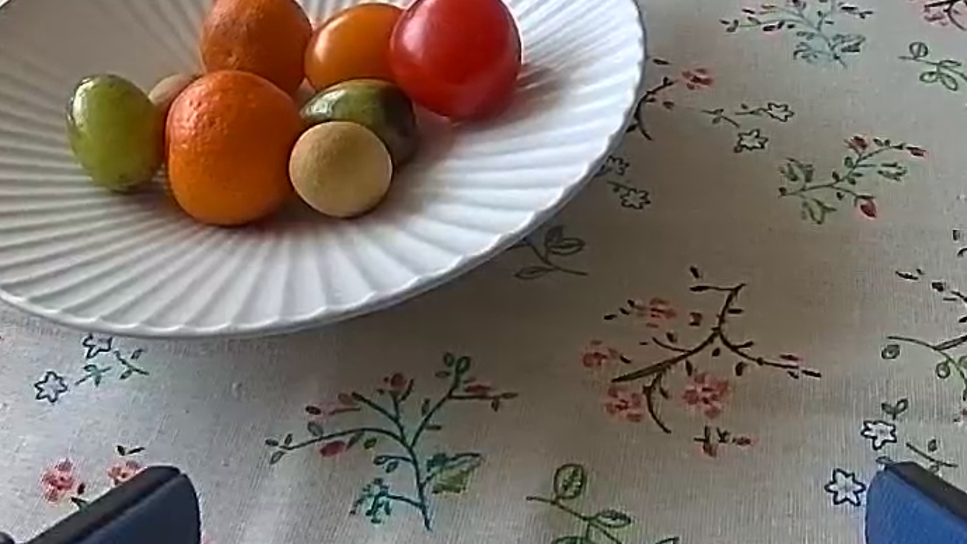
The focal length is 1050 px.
After mirroring the image horizontally, which of the two has the smaller x coordinate, the red tomato located at (457, 53) or the green fruit located at (115, 131)? Answer: the red tomato
If we cropped this photo down to only its right half, would the part of the white ridged plate located at (84, 257) still be in it? Answer: no
